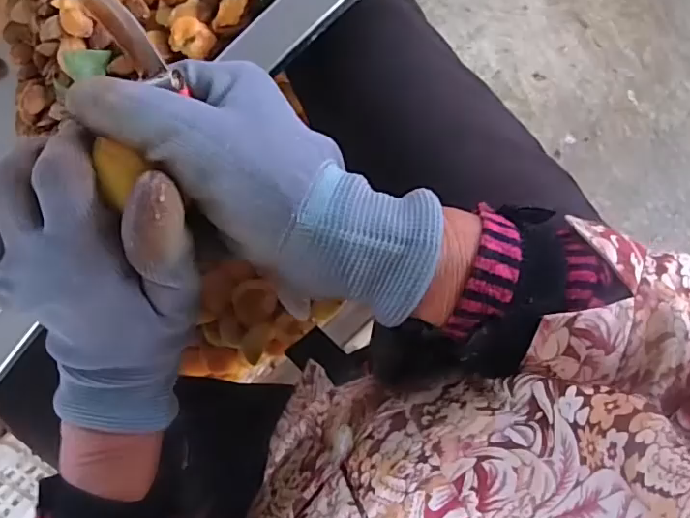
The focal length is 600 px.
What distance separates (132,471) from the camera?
24.8 cm

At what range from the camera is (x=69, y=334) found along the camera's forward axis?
0.218 meters

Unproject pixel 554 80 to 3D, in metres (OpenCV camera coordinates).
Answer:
(0.278, -0.236, 0.728)

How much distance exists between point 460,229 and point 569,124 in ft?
2.006

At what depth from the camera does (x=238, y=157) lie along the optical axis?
0.184 m

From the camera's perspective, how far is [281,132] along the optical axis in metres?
0.200

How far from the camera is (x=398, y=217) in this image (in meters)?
0.199

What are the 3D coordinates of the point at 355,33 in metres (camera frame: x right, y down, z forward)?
(0.009, -0.139, 0.349)

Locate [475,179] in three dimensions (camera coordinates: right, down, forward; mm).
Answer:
(80, -49, 358)

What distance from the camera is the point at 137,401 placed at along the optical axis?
0.243m

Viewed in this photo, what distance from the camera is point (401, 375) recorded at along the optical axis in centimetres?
26.4

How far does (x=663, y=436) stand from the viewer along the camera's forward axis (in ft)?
0.451

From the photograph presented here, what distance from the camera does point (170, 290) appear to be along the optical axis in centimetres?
21.0
